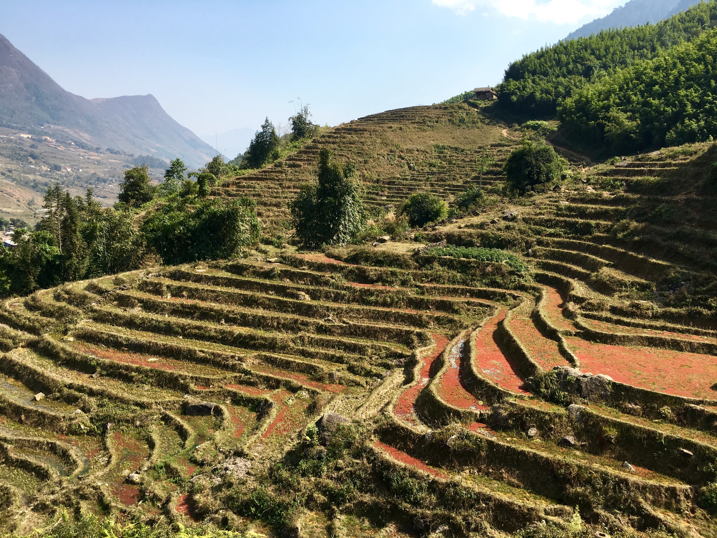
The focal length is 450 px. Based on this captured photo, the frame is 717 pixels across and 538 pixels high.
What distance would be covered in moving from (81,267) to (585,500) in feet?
108

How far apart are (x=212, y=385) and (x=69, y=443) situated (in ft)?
15.9

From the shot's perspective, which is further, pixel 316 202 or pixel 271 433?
pixel 316 202

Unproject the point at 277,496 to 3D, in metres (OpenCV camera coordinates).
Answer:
(-2.00, 5.60, 11.12)

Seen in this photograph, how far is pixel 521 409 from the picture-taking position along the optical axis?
11.5m

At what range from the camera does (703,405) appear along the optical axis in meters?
10.9

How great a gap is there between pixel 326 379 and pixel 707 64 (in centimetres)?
4316

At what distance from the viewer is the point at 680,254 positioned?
64.9 ft

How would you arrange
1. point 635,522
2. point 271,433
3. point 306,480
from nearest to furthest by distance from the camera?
1. point 635,522
2. point 306,480
3. point 271,433

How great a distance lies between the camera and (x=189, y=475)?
41.7 ft

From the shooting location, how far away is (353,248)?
26.6 meters

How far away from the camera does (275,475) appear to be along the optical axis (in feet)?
38.5

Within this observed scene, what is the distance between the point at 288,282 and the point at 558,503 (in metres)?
16.6

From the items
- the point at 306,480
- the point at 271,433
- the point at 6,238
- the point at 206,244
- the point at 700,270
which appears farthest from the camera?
the point at 6,238

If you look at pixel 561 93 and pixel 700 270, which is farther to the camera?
pixel 561 93

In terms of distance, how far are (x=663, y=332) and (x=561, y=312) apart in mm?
3497

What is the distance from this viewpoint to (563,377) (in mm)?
12383

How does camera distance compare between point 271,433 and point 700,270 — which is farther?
point 700,270

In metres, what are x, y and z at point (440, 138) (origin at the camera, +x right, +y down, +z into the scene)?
(10.88, -17.40, 60.28)

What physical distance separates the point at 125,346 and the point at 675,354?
21268 mm

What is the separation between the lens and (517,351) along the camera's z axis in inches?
588

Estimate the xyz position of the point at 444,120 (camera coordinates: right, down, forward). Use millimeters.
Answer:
(12511, -21712, 66062)

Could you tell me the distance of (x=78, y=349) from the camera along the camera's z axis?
66.5 feet
